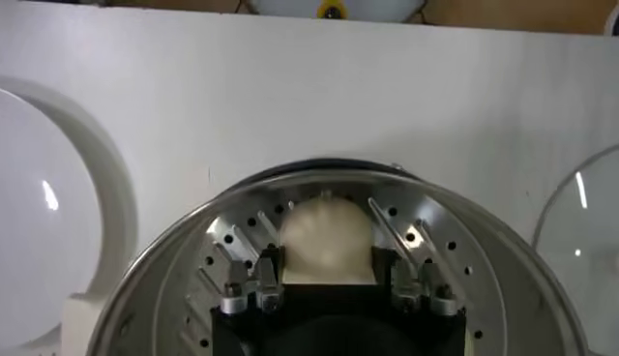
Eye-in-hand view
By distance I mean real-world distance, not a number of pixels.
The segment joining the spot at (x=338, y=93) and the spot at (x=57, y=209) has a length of 14.4 inches.
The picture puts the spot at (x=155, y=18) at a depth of 14.2 inches.
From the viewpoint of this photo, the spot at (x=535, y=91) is 14.9 inches away.
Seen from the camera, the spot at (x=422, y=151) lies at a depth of 15.0 inches.
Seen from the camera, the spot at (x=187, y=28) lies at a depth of 14.3 inches.
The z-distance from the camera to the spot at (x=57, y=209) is 14.9 inches.
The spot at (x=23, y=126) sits 14.1 inches from the camera.
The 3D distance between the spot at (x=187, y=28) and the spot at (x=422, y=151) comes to 12.2 inches.
